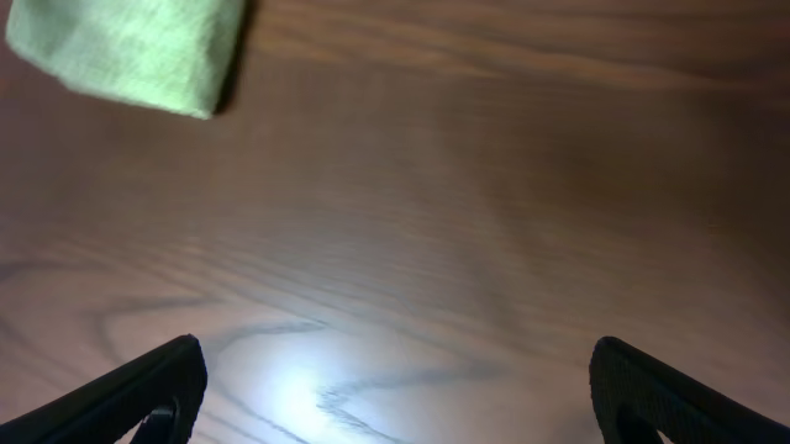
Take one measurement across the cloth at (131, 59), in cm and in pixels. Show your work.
Physical span ≈ 14.4 cm
Edge pixels: (27, 59), (230, 59)
Span in the image = 230 − 27 = 203 px
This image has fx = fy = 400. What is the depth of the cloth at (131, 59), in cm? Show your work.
Distance from the camera = focal length × physical span ÷ span in the image = 400 × 14.4 ÷ 203 = 28.4 cm
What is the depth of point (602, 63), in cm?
24.6
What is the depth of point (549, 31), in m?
0.254
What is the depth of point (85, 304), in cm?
29.7
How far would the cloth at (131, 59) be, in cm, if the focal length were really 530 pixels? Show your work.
Distance from the camera = focal length × physical span ÷ span in the image = 530 × 14.4 ÷ 203 = 37.6 cm
